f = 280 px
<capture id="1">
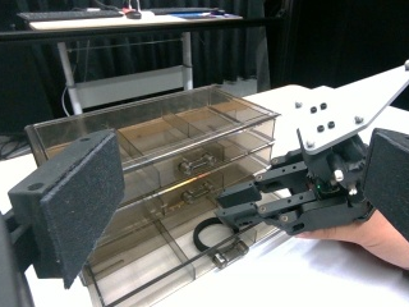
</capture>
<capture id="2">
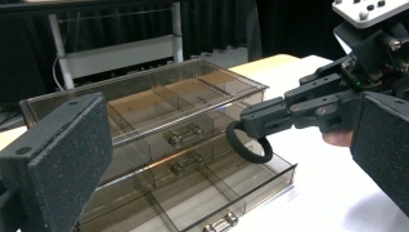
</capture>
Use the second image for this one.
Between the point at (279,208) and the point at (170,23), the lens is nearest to the point at (279,208).
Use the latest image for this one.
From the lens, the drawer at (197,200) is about 30 cm away.
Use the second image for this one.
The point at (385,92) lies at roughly 20 cm from the camera.
